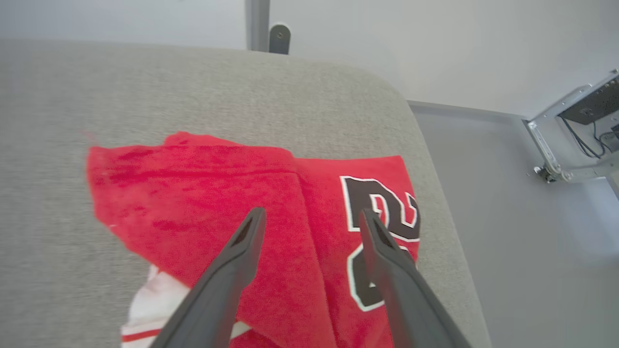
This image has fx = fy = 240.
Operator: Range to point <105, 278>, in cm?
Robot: approx. 15.6 cm
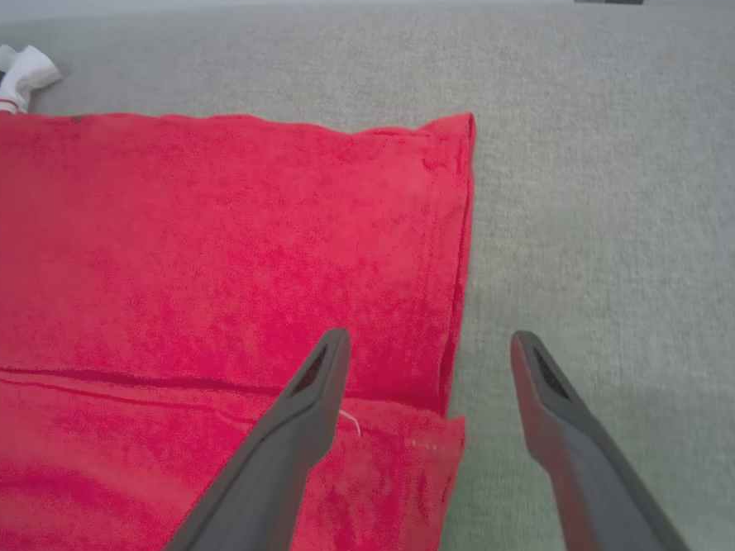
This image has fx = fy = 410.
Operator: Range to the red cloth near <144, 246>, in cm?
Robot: approx. 21.9 cm
